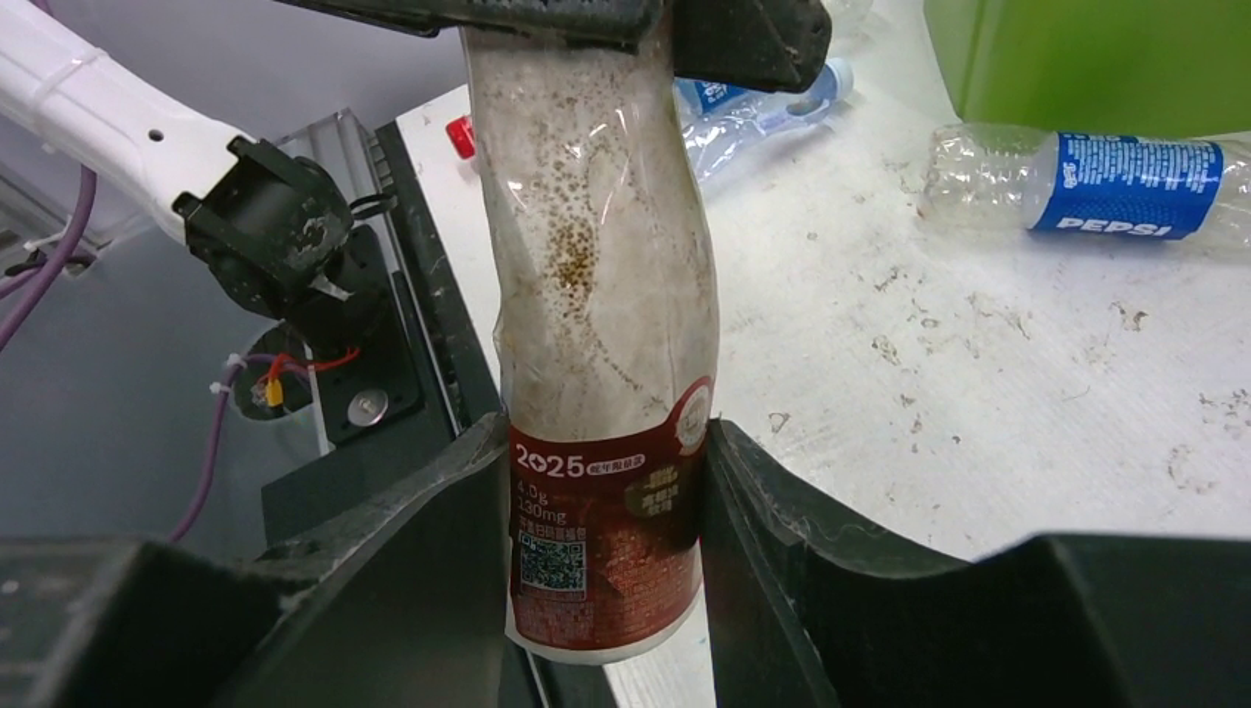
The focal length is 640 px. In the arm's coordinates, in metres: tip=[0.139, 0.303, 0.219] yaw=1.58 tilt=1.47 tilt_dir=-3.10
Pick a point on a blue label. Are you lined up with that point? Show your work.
Blue label: pixel (1135, 185)
Spot straight below the gripper: (608, 431)
Offset right in the image ≈ 0.255 m
Offset up in the image ≈ 0.203 m
Image right, in the arm's axes = (cos(yaw), sin(yaw)) = (cos(1.58), sin(1.58)) = (-0.009, 1.000)
Image up, in the arm's axes = (-sin(yaw), cos(yaw)) = (-1.000, -0.009)
Move = offset right · image right + offset up · image up = 0.255 · (-0.009, 1.000) + 0.203 · (-1.000, -0.009) = (-0.205, 0.253) m
New position = tip + move = (0.139, 0.303) + (-0.205, 0.253) = (-0.066, 0.556) m
Length of the move = √((-0.205)² + 0.253²) = 0.326 m
Lined up (within 0.02 m)? 0.326 ≥ 0.02, so no
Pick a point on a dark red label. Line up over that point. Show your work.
Dark red label: pixel (605, 493)
Spot straight below the gripper: (608, 431)
Offset right in the image ≈ 0.006 m
Offset up in the image ≈ -0.024 m
Image right, in the arm's axes = (cos(yaw), sin(yaw)) = (cos(1.58), sin(1.58)) = (-0.009, 1.000)
Image up, in the arm's axes = (-sin(yaw), cos(yaw)) = (-1.000, -0.009)
Move = offset right · image right + offset up · image up = 0.006 · (-0.009, 1.000) + (-0.024) · (-1.000, -0.009) = (0.024, 0.006) m
New position = tip + move = (0.139, 0.303) + (0.024, 0.006) = (0.163, 0.309) m
Length of the move = √(0.024² + 0.006²) = 0.025 m
Lined up before the move (within 0.02 m)? 0.025 ≥ 0.02, so no
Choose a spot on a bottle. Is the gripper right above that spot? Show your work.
Bottle: pixel (1014, 176)
Spot straight below the gripper: (608, 431)
Offset right in the image ≈ 0.199 m
Offset up in the image ≈ 0.223 m
Image right, in the arm's axes = (cos(yaw), sin(yaw)) = (cos(1.58), sin(1.58)) = (-0.009, 1.000)
Image up, in the arm's axes = (-sin(yaw), cos(yaw)) = (-1.000, -0.009)
Move = offset right · image right + offset up · image up = 0.199 · (-0.009, 1.000) + 0.223 · (-1.000, -0.009) = (-0.225, 0.197) m
New position = tip + move = (0.139, 0.303) + (-0.225, 0.197) = (-0.086, 0.500) m
Length of the move = √((-0.225)² + 0.197²) = 0.299 m
Lined up (within 0.02 m)? 0.299 ≥ 0.02, so no
